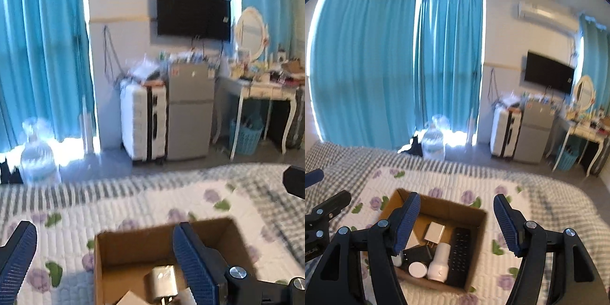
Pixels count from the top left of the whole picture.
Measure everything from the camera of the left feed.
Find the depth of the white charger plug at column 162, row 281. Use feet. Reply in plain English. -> Seen from the camera, the white charger plug at column 162, row 281 lies at a depth of 1.1 ft.
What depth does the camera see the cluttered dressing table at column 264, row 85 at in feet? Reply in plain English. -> By my estimate, the cluttered dressing table at column 264, row 85 is 6.0 ft from the camera.
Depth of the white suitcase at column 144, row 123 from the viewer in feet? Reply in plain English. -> The white suitcase at column 144, row 123 lies at roughly 5.8 ft from the camera.
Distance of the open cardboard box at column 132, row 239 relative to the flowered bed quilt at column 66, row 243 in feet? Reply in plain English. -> The estimated distance from the open cardboard box at column 132, row 239 to the flowered bed quilt at column 66, row 243 is 0.5 ft.
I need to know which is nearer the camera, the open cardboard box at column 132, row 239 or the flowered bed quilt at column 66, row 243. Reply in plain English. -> From the camera's viewpoint, the closer of the open cardboard box at column 132, row 239 and the flowered bed quilt at column 66, row 243 is the open cardboard box.
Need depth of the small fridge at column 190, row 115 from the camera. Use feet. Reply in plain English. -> In this image, the depth of the small fridge at column 190, row 115 is roughly 6.1 ft.
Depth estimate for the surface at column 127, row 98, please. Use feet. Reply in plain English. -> The surface at column 127, row 98 sits 5.8 ft from the camera.
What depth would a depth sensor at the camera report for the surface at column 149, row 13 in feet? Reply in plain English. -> Along the camera's viewing axis, the surface at column 149, row 13 is 5.9 ft out.
